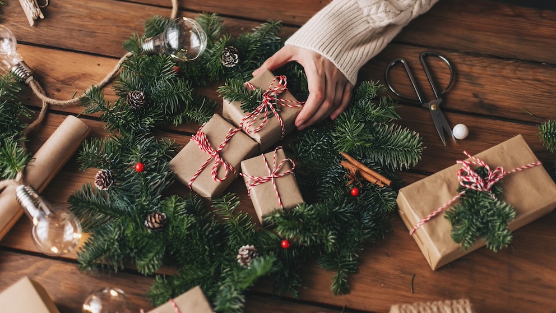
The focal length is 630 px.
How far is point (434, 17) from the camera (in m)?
0.96
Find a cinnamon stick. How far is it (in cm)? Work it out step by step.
Pixel: (366, 169)
Edge pixels: (342, 154), (390, 183)
Apparent span = √((390 - 342)² + (183 - 154)²) = 56 px
Physical span ≈ 7.5 cm
Distance = focal length × physical span / apparent span = 630 × 7.5 / 56 = 84.4 cm
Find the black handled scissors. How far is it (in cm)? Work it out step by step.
Pixel: (421, 99)
Edge pixels: (400, 58), (454, 141)
Apparent span = √((454 - 400)² + (141 - 58)²) = 99 px
Physical span ≈ 14.0 cm
Distance = focal length × physical span / apparent span = 630 × 14.0 / 99 = 89.1 cm
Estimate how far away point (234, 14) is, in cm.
95.7
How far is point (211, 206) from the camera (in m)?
0.84
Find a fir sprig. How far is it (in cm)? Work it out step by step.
Pixel: (481, 217)
Edge pixels: (462, 186), (497, 250)
Apparent span = √((497 - 462)² + (250 - 186)²) = 73 px
Physical span ≈ 8.8 cm
Distance = focal length × physical span / apparent span = 630 × 8.8 / 73 = 75.9 cm
